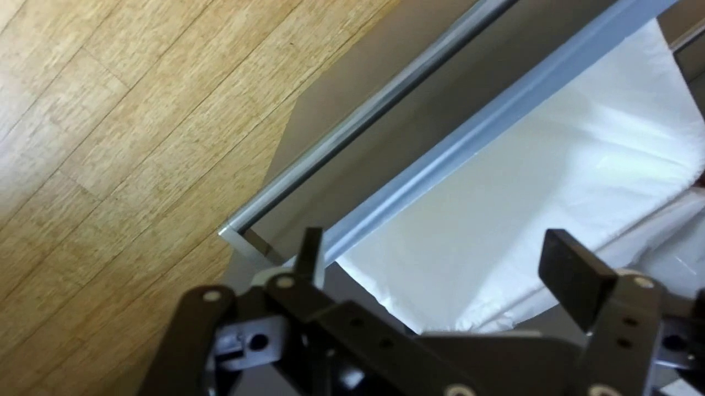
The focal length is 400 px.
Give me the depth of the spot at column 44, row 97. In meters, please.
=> The camera is 0.996 m from the spot at column 44, row 97.
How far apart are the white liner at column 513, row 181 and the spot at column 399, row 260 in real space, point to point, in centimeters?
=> ~15.4 cm
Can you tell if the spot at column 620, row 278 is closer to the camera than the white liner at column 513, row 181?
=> Yes
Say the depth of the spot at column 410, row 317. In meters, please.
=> The depth is 0.458 m.
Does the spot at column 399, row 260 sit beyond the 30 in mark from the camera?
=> No
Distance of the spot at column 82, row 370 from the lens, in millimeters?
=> The depth is 1370 mm.
